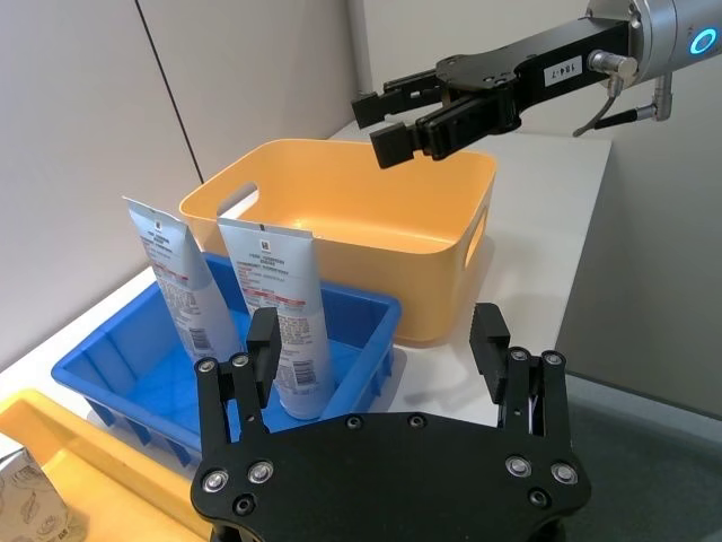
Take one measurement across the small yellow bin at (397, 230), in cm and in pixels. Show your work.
Real size ≈ 31.2 cm
Opposite edges: (183, 201), (476, 254)
Apparent size = √((476 − 183)² + (254 − 201)²) = 298 px
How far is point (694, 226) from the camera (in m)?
0.82
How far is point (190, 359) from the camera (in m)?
0.46
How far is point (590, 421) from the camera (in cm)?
115.0
